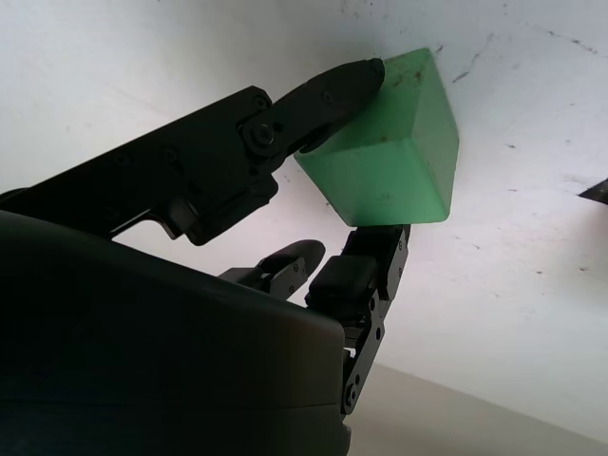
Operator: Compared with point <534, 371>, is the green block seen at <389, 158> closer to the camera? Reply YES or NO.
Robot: YES.
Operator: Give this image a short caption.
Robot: Robotic hand gripping a green block
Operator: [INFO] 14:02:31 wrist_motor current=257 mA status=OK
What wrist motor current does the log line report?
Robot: The log reports a wrist motor current of 257 mA.
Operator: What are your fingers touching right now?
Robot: A green block
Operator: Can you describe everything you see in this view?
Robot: A black robotic hand with jointed fingers reaches in from the left and has its fingers against a green block. Below is a pale, whitish surface with dark scuffs and specks. Part of a dark object shows at the right edge.
